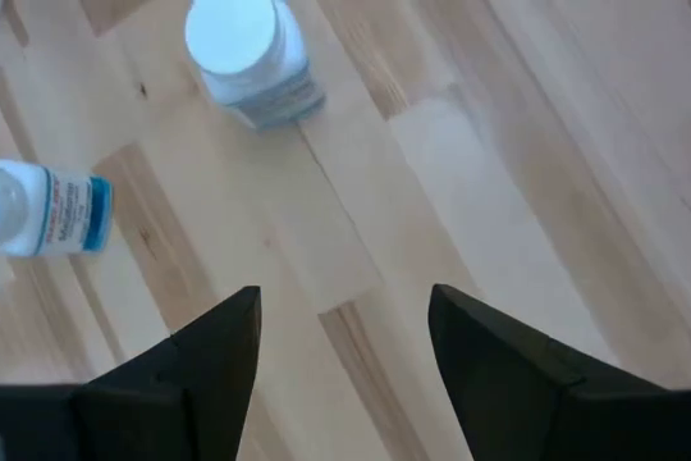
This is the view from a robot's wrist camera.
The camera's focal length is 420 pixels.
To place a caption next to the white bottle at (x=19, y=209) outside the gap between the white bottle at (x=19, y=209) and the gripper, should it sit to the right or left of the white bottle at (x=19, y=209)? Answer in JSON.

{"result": "left"}

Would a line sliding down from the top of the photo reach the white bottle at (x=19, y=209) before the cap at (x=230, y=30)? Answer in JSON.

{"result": "no"}

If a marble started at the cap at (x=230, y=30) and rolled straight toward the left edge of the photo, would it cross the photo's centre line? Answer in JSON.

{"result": "no"}

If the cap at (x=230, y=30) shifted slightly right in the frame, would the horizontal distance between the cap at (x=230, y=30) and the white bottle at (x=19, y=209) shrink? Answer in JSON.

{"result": "no"}

